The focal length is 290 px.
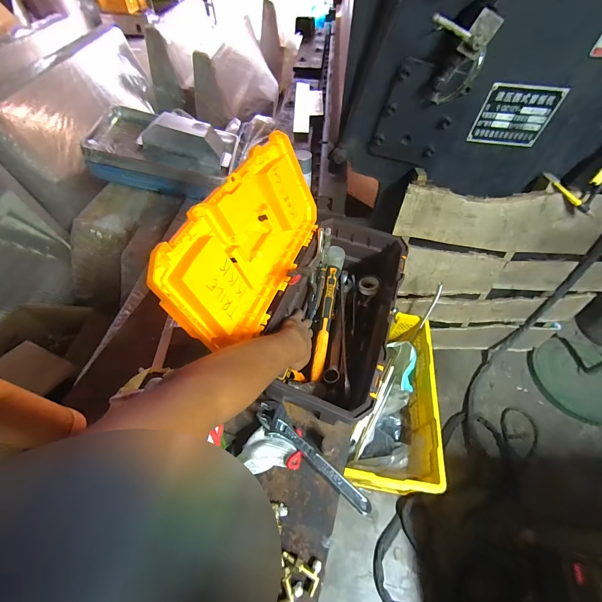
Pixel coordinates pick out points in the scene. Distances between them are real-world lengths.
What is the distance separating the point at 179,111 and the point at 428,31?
4.600ft

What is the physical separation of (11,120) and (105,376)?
1.442m

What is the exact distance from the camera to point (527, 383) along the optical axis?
1.458 metres

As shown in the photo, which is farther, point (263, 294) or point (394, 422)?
point (394, 422)

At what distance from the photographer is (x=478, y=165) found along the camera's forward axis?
938mm

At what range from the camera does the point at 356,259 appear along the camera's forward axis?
2.428 ft

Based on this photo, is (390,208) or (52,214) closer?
(390,208)

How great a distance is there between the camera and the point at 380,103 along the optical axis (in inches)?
31.64

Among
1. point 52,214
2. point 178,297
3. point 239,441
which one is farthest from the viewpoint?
point 52,214

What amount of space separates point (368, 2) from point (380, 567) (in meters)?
1.644

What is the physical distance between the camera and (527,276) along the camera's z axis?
116.0cm

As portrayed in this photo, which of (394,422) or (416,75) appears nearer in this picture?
(416,75)

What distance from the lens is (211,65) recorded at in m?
1.729

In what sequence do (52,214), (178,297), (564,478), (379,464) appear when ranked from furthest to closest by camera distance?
1. (52,214)
2. (564,478)
3. (379,464)
4. (178,297)

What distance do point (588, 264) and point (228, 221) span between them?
4.355ft

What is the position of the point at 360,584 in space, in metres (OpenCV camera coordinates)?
(0.203, 0.972, 1.005)

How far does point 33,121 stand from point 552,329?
8.791ft

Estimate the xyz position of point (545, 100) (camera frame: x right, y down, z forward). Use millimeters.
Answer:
(646, -531, 774)

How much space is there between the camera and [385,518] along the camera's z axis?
1098 mm

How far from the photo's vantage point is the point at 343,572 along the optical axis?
3.349 feet

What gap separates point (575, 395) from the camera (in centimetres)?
141.4

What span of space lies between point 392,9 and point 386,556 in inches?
63.53

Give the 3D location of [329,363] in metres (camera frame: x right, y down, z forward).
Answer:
(0.058, 0.128, 0.603)
